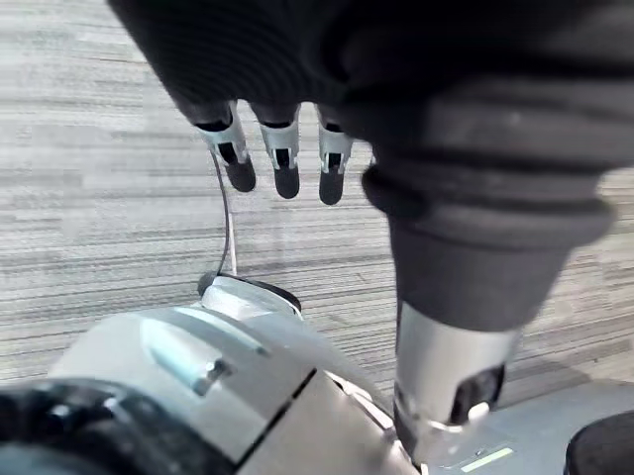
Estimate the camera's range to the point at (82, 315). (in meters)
approximately 0.500 meters
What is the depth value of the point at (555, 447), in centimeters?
approximately 47.7 centimeters
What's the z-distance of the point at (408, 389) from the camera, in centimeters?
approximately 8.1 centimeters
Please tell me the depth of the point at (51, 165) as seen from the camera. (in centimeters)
approximately 53.3 centimeters
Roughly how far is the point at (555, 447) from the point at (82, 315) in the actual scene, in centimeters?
approximately 79.7 centimeters
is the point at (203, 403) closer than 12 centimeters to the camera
yes
